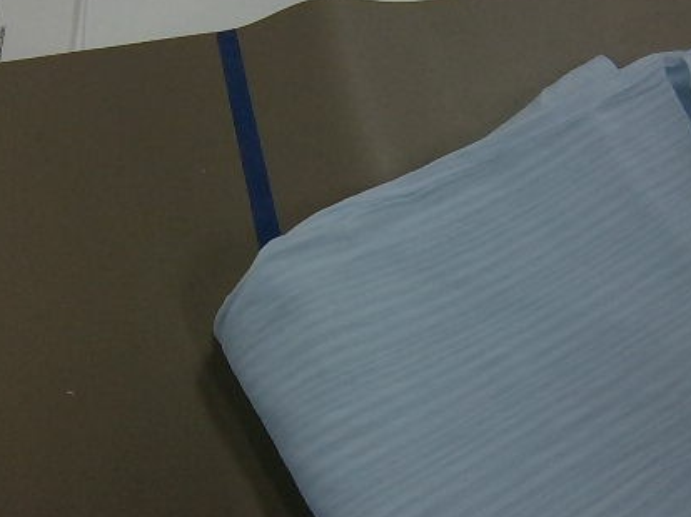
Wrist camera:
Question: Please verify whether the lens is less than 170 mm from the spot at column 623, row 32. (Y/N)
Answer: N.

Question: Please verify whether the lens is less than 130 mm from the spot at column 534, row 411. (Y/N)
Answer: N.

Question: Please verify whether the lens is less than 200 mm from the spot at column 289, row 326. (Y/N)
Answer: N.

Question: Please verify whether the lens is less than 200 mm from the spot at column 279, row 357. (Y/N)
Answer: N.

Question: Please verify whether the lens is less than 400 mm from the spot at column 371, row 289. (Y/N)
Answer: Y.

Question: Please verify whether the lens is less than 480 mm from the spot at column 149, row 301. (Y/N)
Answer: Y.

